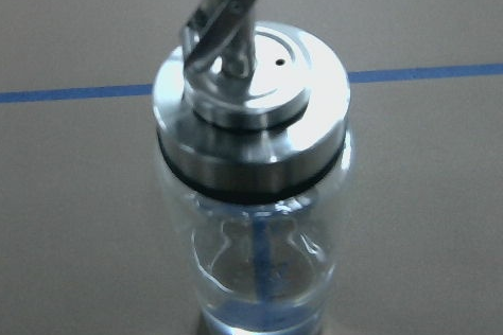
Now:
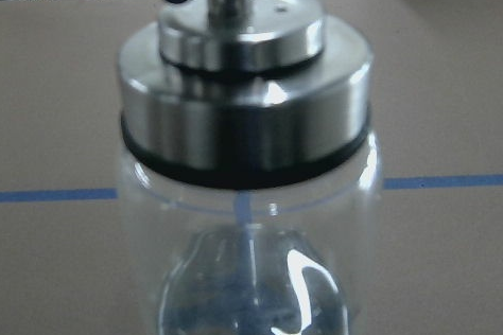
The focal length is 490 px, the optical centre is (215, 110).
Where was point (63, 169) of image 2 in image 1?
[88, 65]
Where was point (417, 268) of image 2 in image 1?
[398, 156]
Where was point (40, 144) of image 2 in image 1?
[63, 40]
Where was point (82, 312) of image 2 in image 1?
[123, 198]
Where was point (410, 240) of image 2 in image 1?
[395, 130]
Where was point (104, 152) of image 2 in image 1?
[123, 47]
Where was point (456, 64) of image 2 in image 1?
out of view
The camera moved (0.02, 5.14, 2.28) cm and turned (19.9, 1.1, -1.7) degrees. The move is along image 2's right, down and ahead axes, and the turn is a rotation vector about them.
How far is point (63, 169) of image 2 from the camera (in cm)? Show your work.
Same point in image 1: (88, 65)
Lens distortion: small
Without the rotation = (88, 65) rotated by (-19.9, -1.1, 1.7) degrees = (73, 234)
Disparity in y = 234 - 169 = 65 px
Pixels from centre = 234 - 110 = 124 px
Depth = (focal length * move down - pixels from centre * move ahead) / disparity = (490 * 5.14 - 124 * 2.28) / 65 = (2518.6 - 282.72) / 65 = 2235.88 / 65 = 34.4 cm
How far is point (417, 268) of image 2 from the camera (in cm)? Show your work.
Same point in image 1: (398, 156)
Lens distortion: small
Without the rotation = (398, 156) rotated by (-19.9, -1.1, 1.7) degrees = (401, 346)
Disparity in y = 346 - 268 = 78 px
Pixels from centre = 346 - 110 = 236 px
Depth = (focal length * move down - pixels from centre * move ahead) / disparity = (490 * 5.14 - 236 * 2.28) / 78 = (2518.6 - 538.08) / 78 = 1980.52 / 78 = 25.4 cm
